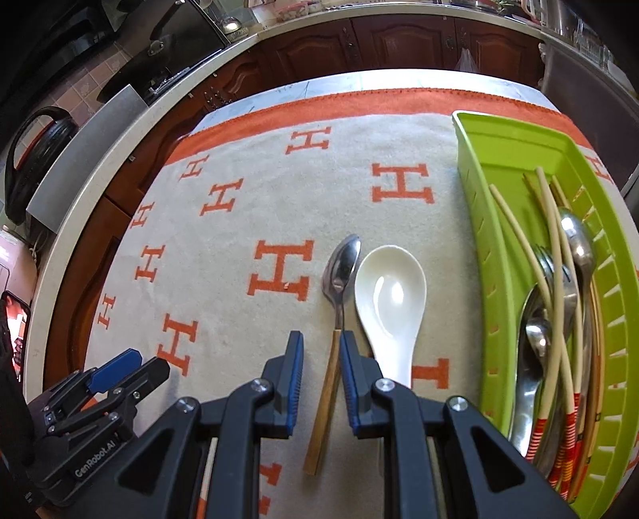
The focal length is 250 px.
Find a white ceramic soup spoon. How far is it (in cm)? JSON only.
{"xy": [389, 304], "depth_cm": 13.2}
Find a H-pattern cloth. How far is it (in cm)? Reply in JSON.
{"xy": [240, 208], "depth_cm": 21.2}
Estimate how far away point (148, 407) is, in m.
0.154
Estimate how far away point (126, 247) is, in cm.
26.7
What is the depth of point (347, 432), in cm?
11.4
